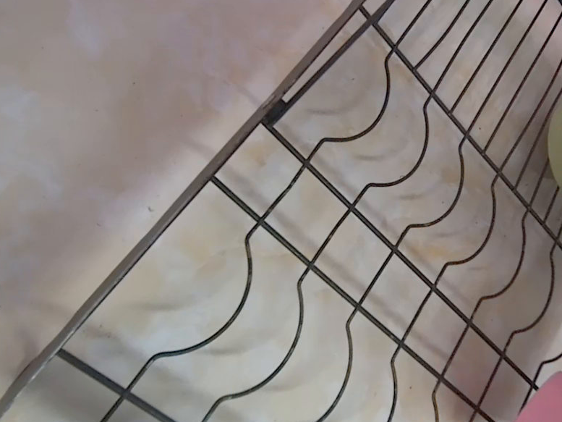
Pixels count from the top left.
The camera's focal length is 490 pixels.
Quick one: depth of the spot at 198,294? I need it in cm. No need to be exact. It's 26 centimetres away.
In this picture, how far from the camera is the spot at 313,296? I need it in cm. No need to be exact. Close to 28 centimetres.
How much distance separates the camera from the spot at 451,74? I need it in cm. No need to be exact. Around 32 centimetres.
